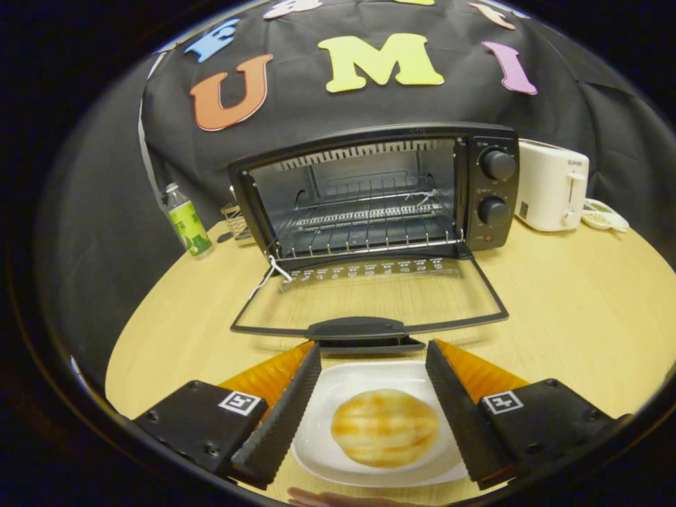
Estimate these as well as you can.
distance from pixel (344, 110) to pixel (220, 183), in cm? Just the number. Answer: 45.2
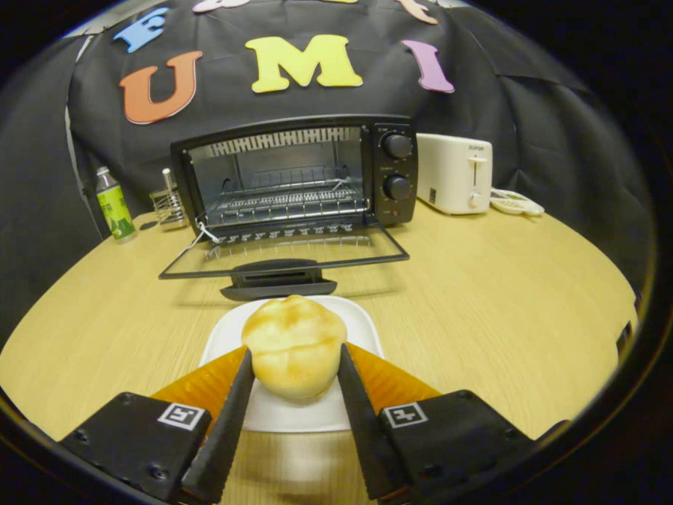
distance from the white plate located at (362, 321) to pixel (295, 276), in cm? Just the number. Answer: 7.4
